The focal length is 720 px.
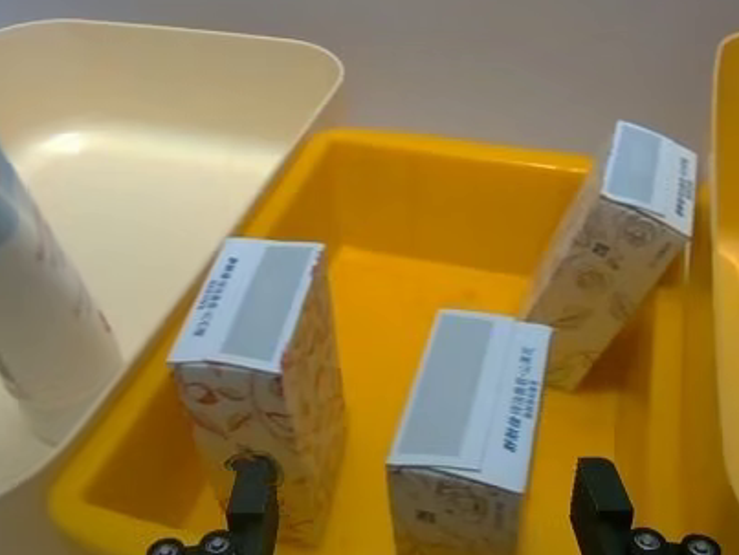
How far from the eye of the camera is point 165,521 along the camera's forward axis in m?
0.255

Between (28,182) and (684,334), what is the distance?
1.389 ft

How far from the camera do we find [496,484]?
17.0 centimetres

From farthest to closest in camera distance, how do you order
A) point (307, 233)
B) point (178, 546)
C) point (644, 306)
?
1. point (307, 233)
2. point (644, 306)
3. point (178, 546)

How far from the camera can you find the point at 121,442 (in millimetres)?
227

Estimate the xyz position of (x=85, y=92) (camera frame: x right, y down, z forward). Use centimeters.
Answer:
(-19.6, -12.7, 51.1)

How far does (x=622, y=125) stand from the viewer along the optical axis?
296 mm

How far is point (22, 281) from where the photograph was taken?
0.829 feet

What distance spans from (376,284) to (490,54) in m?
0.164

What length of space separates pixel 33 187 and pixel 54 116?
0.062 metres

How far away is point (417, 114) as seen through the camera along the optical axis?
484 millimetres

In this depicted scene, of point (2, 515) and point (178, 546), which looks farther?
point (2, 515)

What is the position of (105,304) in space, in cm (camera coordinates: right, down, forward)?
(-14.2, 1.5, 39.0)

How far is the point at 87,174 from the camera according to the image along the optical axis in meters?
0.492

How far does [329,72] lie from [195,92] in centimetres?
10.6

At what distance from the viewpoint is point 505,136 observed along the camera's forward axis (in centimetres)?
47.2

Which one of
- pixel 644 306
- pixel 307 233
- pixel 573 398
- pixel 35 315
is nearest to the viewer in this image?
pixel 35 315

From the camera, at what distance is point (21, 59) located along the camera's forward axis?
0.491 metres

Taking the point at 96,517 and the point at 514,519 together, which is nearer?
the point at 514,519

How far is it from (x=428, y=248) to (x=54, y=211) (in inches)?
9.53

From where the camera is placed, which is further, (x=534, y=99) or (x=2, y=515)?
(x=534, y=99)

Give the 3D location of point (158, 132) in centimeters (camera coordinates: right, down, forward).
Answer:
(-14.6, -9.9, 51.0)

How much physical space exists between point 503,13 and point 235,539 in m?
0.362
